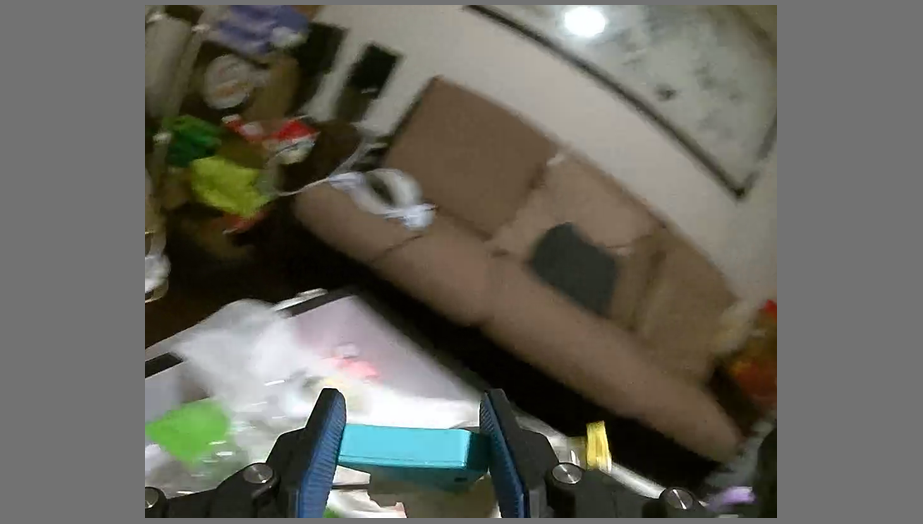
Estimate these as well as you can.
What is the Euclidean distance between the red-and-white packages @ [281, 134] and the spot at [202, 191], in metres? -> 0.35
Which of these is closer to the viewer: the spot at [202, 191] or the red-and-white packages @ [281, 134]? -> spot at [202, 191]
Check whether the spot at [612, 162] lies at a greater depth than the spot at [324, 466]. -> yes
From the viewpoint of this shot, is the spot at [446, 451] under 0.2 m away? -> yes
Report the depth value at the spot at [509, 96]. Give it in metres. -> 1.64
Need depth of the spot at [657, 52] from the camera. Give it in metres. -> 1.54
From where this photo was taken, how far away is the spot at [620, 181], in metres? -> 1.71
